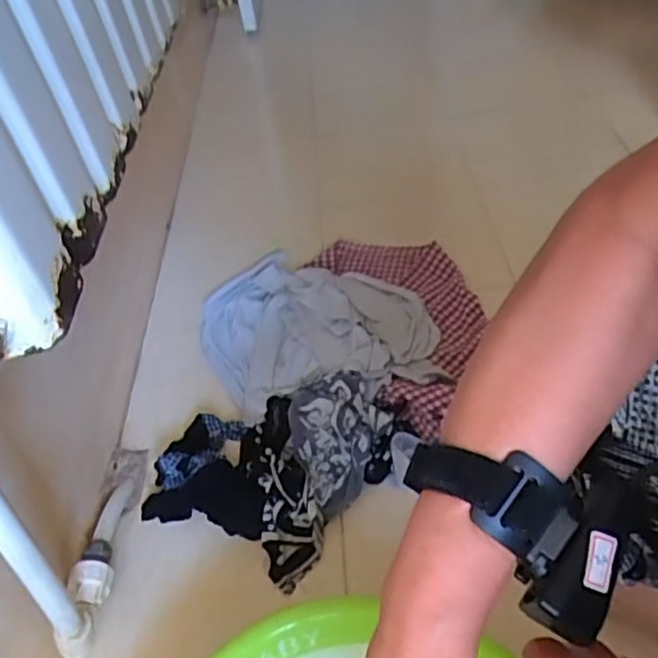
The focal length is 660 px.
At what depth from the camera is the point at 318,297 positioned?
98.5cm

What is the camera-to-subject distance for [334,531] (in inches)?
29.63

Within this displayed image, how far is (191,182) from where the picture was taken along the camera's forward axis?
136.6 centimetres

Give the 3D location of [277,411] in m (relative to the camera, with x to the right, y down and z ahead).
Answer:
(-0.067, 0.108, 0.865)

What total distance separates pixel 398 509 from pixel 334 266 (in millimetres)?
468

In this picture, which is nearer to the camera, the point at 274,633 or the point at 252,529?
the point at 274,633

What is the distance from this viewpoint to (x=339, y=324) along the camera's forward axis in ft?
3.102

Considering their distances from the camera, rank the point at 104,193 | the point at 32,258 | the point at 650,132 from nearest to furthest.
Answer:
the point at 32,258 → the point at 104,193 → the point at 650,132

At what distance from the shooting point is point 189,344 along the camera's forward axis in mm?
1108

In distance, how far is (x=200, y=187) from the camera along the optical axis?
1.375 meters

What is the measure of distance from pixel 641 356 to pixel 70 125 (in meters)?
0.521

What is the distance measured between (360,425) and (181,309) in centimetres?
45.3

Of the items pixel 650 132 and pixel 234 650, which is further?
pixel 650 132

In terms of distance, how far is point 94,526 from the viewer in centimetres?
78.4

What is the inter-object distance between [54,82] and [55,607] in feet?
1.526

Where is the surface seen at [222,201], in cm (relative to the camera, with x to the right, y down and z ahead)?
(-22.4, -26.6, 138.7)

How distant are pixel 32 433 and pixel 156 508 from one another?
0.176 meters

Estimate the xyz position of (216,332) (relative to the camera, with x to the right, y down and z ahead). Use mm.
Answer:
(-173, 5, 1018)

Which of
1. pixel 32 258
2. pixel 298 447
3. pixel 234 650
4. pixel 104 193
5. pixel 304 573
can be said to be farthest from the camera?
pixel 298 447

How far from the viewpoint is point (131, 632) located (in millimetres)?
703

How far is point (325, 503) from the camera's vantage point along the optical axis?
76.5 centimetres

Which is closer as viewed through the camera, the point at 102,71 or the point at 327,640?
the point at 327,640

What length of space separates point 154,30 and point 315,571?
2.375 feet
